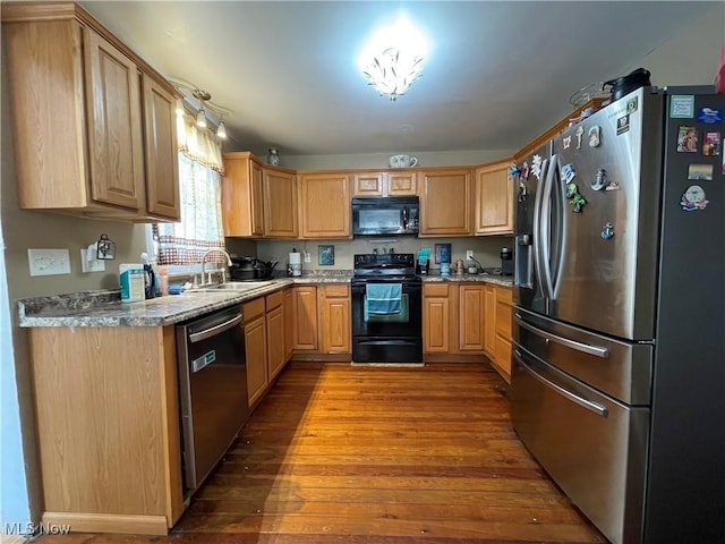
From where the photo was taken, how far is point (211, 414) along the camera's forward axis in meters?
1.54

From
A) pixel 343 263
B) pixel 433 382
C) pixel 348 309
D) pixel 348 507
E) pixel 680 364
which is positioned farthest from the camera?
pixel 343 263

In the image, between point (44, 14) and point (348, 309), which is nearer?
point (44, 14)

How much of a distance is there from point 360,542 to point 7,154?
2121 mm

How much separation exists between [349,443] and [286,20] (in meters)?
2.44

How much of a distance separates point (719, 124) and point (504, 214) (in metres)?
2.31

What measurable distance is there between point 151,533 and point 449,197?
11.8ft

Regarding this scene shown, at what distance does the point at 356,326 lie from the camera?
3355 mm

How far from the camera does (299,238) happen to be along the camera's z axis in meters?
3.77

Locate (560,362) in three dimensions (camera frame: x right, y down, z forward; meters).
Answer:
(0.93, 0.43, 1.47)

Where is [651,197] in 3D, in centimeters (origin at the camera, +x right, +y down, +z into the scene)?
(102, -26, 109)

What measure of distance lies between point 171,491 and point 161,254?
1530mm

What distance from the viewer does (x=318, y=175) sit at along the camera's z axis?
12.0ft

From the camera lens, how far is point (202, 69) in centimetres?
208

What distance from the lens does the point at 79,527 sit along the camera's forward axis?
133 cm

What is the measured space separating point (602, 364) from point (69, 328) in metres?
2.17

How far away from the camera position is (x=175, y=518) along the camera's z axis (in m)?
1.33

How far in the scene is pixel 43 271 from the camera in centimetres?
138

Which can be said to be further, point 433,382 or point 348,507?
point 433,382

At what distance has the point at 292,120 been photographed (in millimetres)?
2914

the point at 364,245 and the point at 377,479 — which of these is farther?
the point at 364,245

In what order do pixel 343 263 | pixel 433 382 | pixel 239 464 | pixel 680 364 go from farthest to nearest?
pixel 343 263 > pixel 433 382 > pixel 239 464 > pixel 680 364

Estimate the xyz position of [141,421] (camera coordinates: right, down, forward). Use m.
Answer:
(-0.92, 0.62, 1.29)
